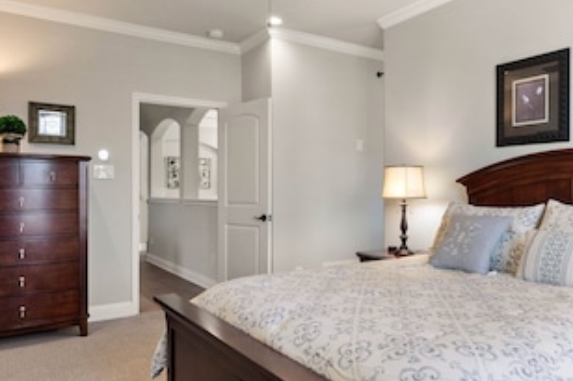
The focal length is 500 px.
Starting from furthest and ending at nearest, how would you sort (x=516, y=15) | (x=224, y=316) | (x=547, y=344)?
(x=516, y=15) > (x=224, y=316) > (x=547, y=344)

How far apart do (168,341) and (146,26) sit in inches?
135

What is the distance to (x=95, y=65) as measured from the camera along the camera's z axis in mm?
4803

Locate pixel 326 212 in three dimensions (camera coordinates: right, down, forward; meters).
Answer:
(0.44, 0.23, 5.17)

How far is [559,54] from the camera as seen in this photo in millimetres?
2994

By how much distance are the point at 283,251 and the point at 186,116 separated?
3.09 meters

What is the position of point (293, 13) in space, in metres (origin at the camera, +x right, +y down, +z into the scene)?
(0.08, -1.56, 4.46)

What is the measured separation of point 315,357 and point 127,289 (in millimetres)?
3742

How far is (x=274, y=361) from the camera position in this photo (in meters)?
1.56

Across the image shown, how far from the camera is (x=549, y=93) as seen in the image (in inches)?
120

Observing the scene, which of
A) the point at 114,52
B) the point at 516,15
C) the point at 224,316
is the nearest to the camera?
the point at 224,316

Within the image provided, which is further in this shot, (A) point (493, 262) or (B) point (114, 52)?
(B) point (114, 52)

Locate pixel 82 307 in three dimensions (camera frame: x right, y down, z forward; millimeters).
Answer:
(-1609, 944, 4247)

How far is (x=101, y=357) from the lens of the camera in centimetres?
372

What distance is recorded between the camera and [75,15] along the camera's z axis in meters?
4.68

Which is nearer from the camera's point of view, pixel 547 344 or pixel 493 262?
pixel 547 344

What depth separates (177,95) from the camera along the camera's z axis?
5.19 metres

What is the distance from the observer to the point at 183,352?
2329mm

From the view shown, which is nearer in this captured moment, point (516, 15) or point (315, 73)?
point (516, 15)

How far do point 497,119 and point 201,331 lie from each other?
99.4 inches

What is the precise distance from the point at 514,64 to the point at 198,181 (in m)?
4.67

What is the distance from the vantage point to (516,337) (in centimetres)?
142

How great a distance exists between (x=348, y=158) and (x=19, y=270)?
122 inches
